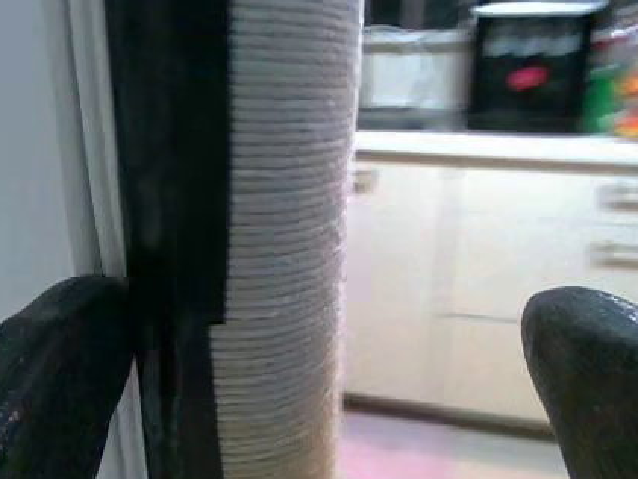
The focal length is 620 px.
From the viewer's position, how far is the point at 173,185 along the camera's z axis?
0.08 m

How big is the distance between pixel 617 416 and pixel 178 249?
0.06 metres

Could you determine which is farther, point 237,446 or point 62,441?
point 237,446

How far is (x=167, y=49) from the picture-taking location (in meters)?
0.07

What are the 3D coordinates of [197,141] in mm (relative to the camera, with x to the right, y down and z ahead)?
(-16, -13, 79)

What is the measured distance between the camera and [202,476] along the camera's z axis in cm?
9.7

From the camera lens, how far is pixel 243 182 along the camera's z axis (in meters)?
0.08

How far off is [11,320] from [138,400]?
0.03m

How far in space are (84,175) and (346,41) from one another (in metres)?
0.04

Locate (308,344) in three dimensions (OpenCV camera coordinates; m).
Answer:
(-0.002, 0.016, 0.094)

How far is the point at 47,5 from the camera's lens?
0.08 m

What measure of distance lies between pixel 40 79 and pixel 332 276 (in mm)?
52

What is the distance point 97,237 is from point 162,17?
0.04 meters

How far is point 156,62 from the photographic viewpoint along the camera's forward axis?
75 millimetres

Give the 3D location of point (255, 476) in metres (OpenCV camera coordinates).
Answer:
(-0.010, 0.038, 0.098)

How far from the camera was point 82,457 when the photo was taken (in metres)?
0.08

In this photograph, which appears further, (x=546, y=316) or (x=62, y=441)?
(x=546, y=316)

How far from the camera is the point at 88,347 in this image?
0.08 metres

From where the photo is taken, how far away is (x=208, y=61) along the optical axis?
76mm
